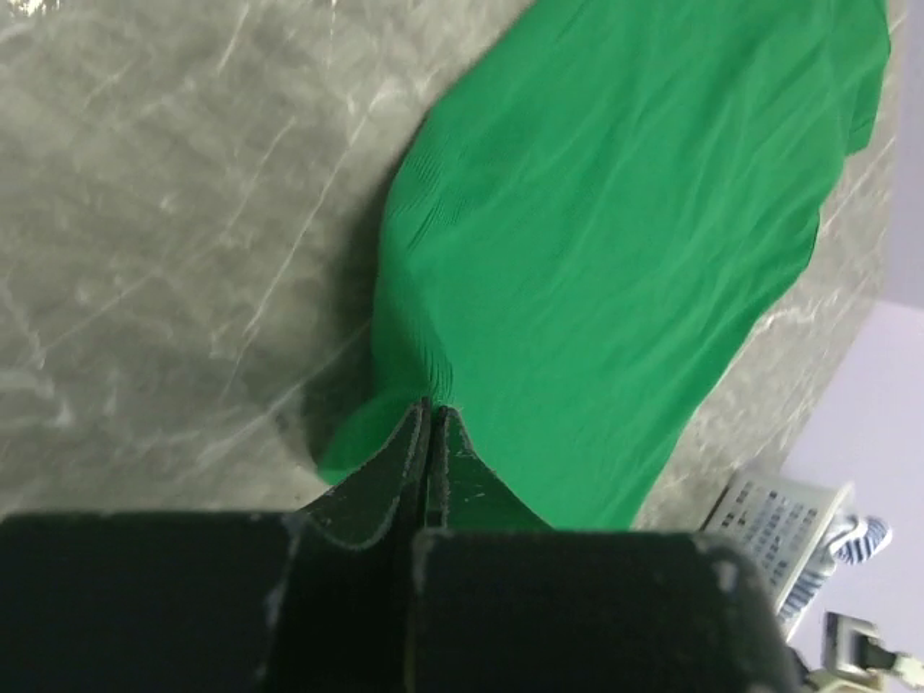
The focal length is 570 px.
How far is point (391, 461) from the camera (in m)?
0.10
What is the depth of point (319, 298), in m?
0.20
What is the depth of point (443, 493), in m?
0.09
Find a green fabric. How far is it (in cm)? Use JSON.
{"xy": [604, 201], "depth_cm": 28.9}
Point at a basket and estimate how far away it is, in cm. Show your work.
Location: (777, 519)
Edges: (724, 494), (815, 550)
Size in the image = √((815 − 724)² + (550 − 494)²) = 107 px
True size ≈ 10.7 cm
Distance from the camera = focal length × true size / size in the image = 570 × 10.7 / 107 = 57.0 cm
